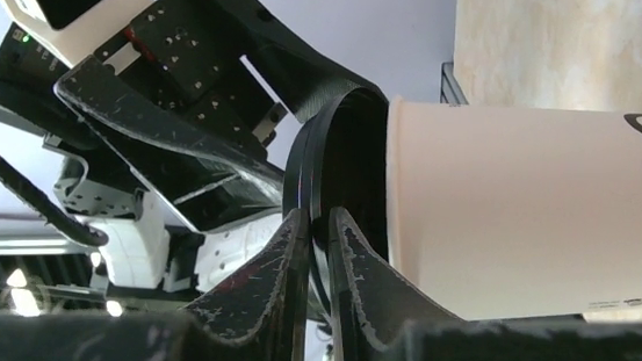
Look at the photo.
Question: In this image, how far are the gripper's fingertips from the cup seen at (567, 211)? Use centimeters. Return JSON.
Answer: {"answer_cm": 7.1}

